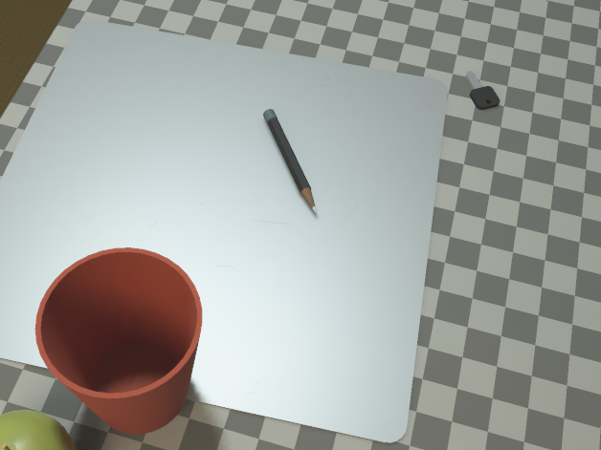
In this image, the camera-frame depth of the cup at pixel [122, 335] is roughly 514 mm.
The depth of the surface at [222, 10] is 710 mm.
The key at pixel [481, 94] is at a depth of 669 mm.
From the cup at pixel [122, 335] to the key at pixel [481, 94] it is 361 mm.
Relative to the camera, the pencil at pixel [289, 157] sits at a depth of 613 mm.
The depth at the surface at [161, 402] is 443 mm.
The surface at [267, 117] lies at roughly 634 mm from the camera.
